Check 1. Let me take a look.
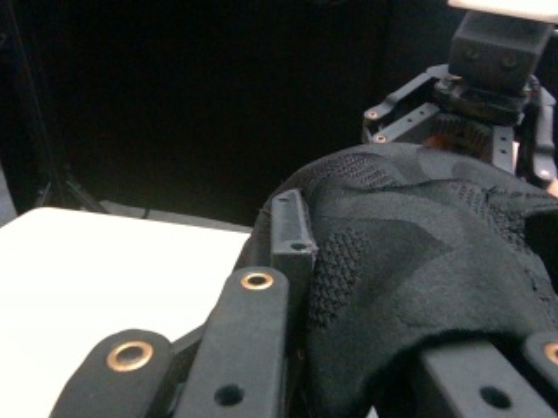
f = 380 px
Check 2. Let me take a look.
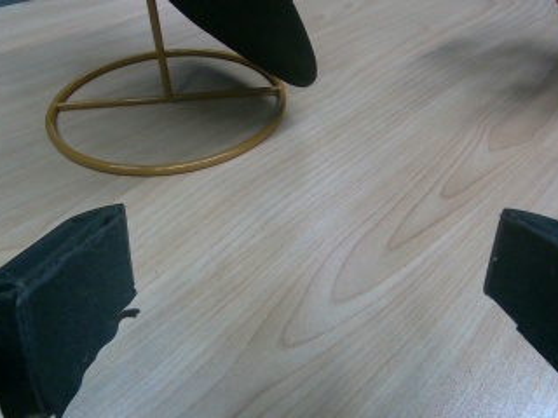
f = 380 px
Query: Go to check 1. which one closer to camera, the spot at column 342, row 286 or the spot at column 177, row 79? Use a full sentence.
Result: Of the spot at column 342, row 286 and the spot at column 177, row 79, the shallower in depth is the spot at column 342, row 286.
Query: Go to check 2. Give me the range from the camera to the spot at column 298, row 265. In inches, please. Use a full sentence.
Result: The spot at column 298, row 265 is at a depth of 7 in.
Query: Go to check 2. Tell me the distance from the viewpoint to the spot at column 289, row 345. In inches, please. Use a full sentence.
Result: The distance between the lens and the spot at column 289, row 345 is 6 in.
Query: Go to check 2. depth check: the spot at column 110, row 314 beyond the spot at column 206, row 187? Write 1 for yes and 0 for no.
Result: 0
